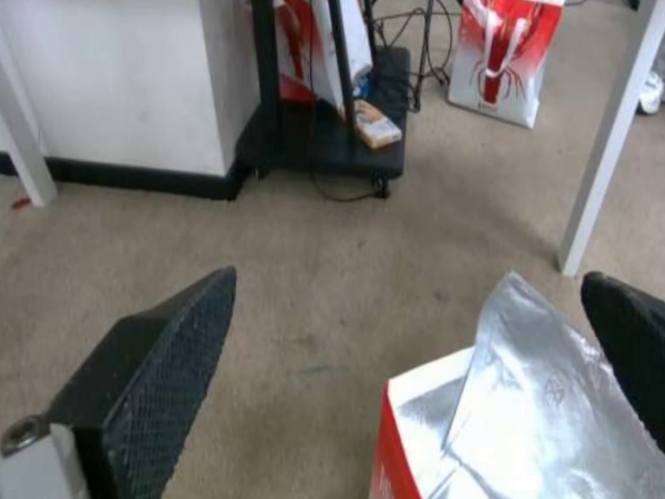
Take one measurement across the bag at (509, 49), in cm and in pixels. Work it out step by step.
True size ~ 26.9 cm
Opposite edges: (458, 37), (544, 58)
Size in pixels = sqrt((544 - 458)**2 + (58 - 37)**2) = 89 px
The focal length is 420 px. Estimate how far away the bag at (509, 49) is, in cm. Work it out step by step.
Depth = focal length * true size / size in pixels = 420 * 26.9 / 89 = 126.9 cm
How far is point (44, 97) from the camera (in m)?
0.948
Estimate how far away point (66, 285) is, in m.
0.836
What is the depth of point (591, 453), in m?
0.426
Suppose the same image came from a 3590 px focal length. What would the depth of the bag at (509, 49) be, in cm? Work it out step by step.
Depth = focal length * true size / size in pixels = 3590 * 26.9 / 89 = 1085.1 cm
